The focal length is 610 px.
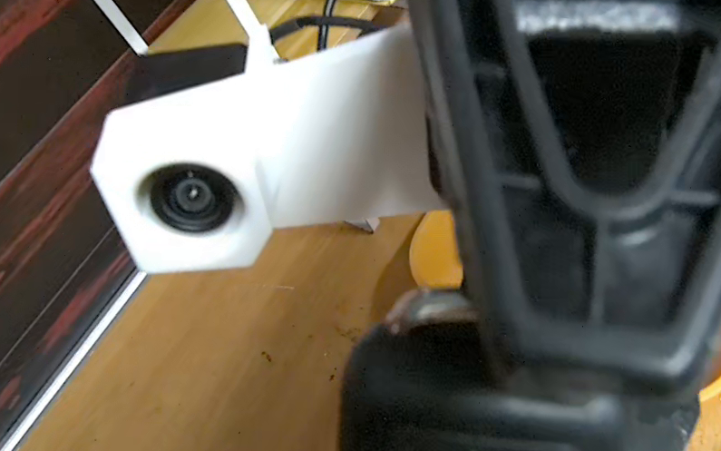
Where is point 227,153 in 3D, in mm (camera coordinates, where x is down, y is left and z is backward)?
(-13, 25, -126)

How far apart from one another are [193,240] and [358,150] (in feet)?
0.134

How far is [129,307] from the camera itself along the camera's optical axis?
0.639m

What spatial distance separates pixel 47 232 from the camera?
1.963 ft

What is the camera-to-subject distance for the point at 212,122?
0.128 meters

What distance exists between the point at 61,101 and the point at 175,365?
239mm

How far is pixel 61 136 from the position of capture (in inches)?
23.00

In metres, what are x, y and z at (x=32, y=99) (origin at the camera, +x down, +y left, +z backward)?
(-0.100, 0.270, -0.558)

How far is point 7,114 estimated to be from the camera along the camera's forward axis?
0.548m

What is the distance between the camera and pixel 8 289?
1.922ft

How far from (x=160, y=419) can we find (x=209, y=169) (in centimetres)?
47.1

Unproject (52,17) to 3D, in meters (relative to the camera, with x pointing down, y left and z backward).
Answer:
(-0.164, 0.253, -0.553)

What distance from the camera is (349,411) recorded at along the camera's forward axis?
0.246ft

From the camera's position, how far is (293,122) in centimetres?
12.7

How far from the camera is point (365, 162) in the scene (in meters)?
0.128
